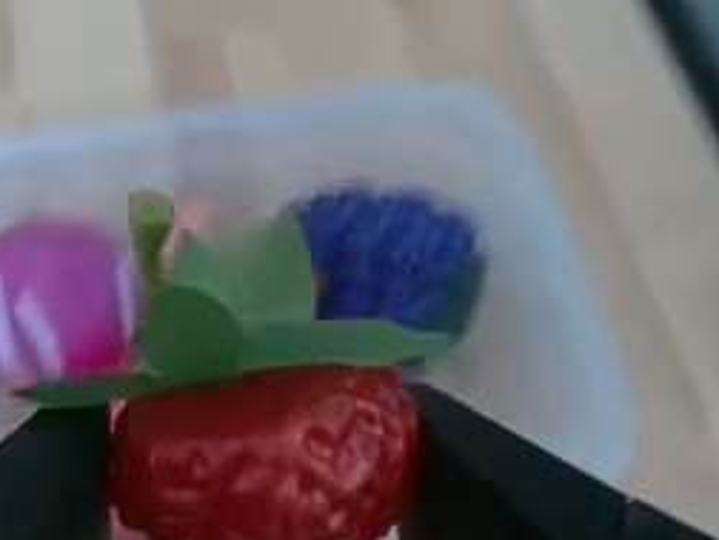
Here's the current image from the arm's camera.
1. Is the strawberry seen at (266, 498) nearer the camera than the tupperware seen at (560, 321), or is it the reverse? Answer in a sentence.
The nearer to the camera, of the strawberry seen at (266, 498) and the tupperware seen at (560, 321), is the strawberry.
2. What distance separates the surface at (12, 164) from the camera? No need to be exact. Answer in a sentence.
From the lens, the surface at (12, 164) is about 234 mm away.
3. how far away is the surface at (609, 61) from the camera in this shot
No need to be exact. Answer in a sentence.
The distance between the lens and the surface at (609, 61) is 351 mm.
